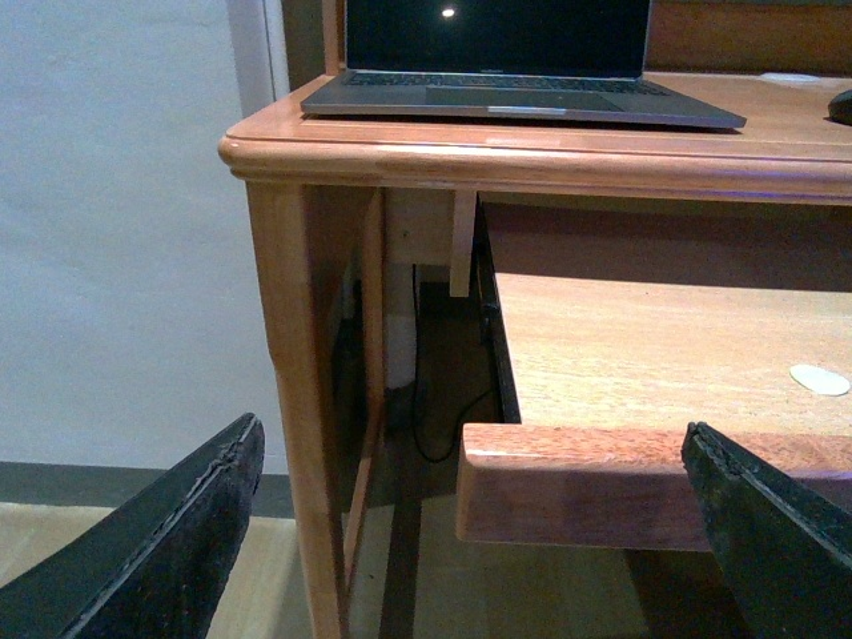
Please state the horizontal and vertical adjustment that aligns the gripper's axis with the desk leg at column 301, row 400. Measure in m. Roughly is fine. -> left by 0.11 m and down by 0.19 m
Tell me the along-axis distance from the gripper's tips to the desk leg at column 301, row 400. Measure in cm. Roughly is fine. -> 26 cm
